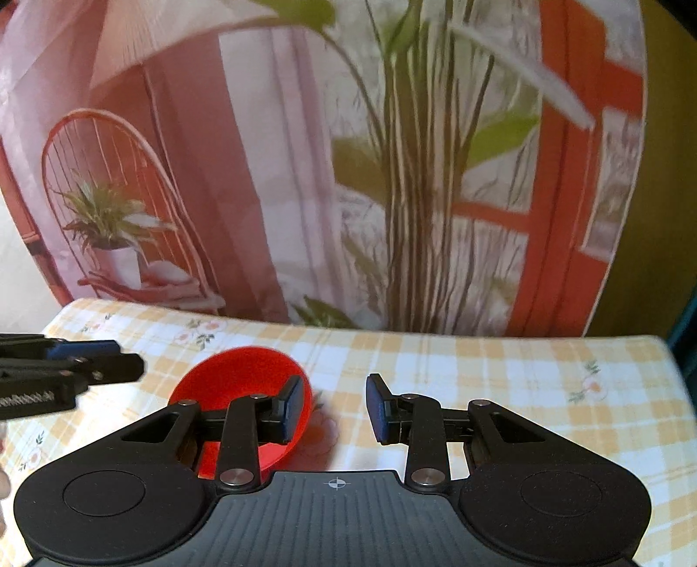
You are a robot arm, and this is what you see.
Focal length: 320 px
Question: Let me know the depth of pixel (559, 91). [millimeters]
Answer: 175 mm

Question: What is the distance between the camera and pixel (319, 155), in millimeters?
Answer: 293 mm

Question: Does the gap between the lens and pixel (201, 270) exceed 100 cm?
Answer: no

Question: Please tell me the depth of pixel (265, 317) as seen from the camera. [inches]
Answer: 19.2 in

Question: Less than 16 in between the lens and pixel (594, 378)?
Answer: yes

